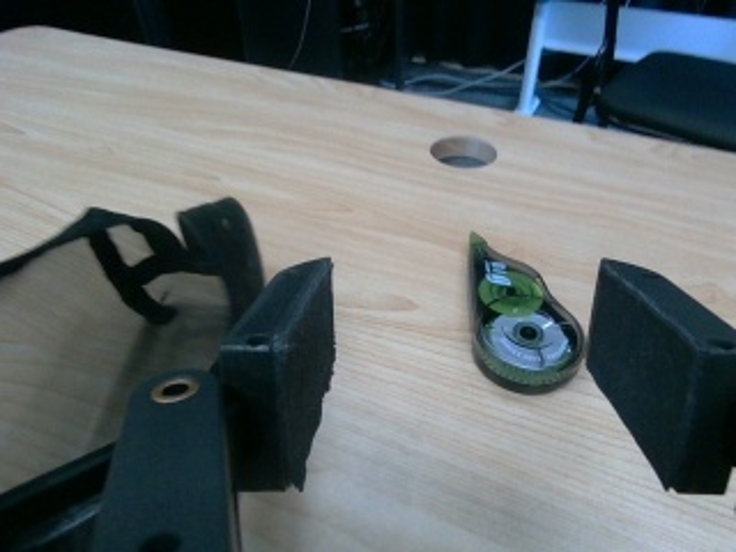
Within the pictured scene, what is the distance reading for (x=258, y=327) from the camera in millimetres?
77

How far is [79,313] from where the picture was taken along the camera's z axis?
0.255m

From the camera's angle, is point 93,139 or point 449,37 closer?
point 93,139

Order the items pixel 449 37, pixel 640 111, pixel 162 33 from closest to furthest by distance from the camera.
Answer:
pixel 640 111 < pixel 162 33 < pixel 449 37

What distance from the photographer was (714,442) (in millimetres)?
68

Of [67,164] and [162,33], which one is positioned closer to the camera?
[67,164]

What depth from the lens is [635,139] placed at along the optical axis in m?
0.380

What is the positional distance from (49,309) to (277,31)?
56.63 inches

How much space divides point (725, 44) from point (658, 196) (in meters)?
1.668

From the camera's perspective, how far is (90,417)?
211mm

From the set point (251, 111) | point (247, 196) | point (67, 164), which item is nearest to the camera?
point (247, 196)

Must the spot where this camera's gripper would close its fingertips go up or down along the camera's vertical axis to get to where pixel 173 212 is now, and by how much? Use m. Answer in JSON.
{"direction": "up", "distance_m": 0.045}

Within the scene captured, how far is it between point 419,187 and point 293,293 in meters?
0.258

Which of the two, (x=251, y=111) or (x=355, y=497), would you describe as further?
(x=251, y=111)

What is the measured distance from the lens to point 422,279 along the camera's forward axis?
265 mm

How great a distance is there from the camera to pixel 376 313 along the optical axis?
248 millimetres

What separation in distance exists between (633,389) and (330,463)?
0.133 meters

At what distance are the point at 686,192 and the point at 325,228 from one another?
0.243 metres

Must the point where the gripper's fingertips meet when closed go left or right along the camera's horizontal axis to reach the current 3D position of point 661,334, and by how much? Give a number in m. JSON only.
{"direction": "right", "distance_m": 0.027}

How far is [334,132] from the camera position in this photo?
396 millimetres

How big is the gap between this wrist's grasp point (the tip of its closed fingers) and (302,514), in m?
0.109

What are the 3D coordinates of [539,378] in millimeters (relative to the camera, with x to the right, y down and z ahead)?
(71, 43, 202)

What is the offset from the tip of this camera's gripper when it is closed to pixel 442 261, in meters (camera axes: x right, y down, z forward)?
(0.023, -0.015, 0.165)

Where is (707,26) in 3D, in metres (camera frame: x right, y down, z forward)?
(1.082, -0.798, 1.492)

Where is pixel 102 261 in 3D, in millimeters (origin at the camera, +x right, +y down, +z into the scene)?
(-111, -6, 221)

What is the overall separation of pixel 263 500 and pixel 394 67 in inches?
68.10

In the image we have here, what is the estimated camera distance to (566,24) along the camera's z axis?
164.3 cm
